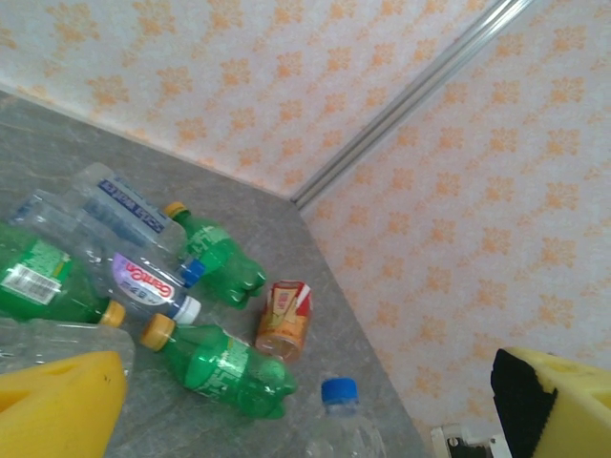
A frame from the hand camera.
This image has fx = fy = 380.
**The gripper must shift which way to line up with the green bottle at column 45, row 283, left or right?**
left

**The gripper must shift which way to line up with the round blue cap at column 194, row 271, left or right?**
left

**fingertips to the round blue cap at column 194, row 271, forward component along the gripper's axis only? [mm]**
282 mm

